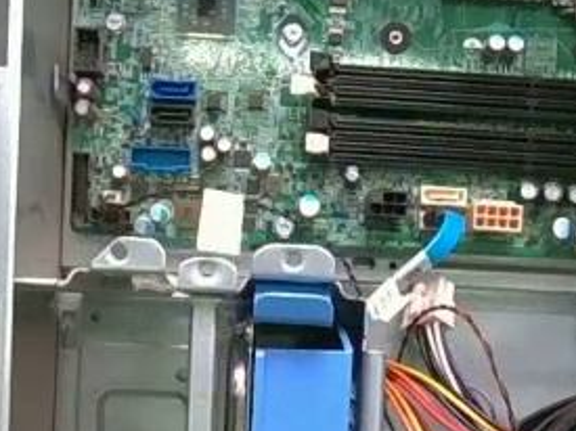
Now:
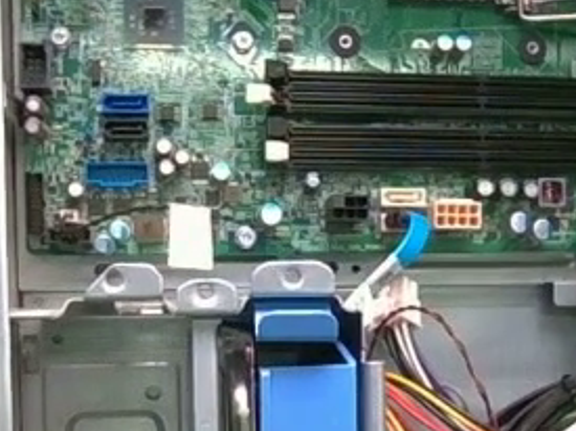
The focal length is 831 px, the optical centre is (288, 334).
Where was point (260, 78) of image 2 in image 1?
[307, 70]
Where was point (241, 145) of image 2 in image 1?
[285, 136]
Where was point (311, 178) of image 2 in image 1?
[350, 172]
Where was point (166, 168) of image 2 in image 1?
[208, 155]
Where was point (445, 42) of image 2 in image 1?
[497, 42]
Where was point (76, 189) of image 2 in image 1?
[120, 171]
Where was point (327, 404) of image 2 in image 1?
[321, 389]
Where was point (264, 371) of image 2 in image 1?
[260, 352]
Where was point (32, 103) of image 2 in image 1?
[83, 85]
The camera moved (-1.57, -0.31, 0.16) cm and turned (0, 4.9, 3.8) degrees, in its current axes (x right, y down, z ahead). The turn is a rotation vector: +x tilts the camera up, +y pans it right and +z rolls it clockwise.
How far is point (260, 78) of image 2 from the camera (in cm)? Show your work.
Same point in image 1: (307, 70)
Lens distortion: small
Corrected for the turn = (307, 70) rotated by (0, -4.9, -3.8) degrees = (218, 71)
Parallax in x = 218 - 260 = -42 px
Pixels from centre = 218 - 288 = -70 px
Depth = (focal length * move right - pixels from centre * move ahead) / parallax = (831 * (-1.57) - (-70) * 0.16) / (-42) = (-1304.67 - (-11.2)) / (-42) = -1293.47 / (-42) = 30.8 cm
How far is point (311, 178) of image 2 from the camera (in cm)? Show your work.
Same point in image 1: (350, 172)
Lens distortion: small
Corrected for the turn = (350, 172) rotated by (0, -4.9, -3.8) degrees = (268, 171)
Parallax in x = 268 - 311 = -43 px
Pixels from centre = 268 - 288 = -20 px
Depth = (focal length * move right - pixels from centre * move ahead) / parallax = (831 * (-1.57) - (-20) * 0.16) / (-43) = (-1304.67 - (-3.2)) / (-43) = -1301.47 / (-43) = 30.3 cm
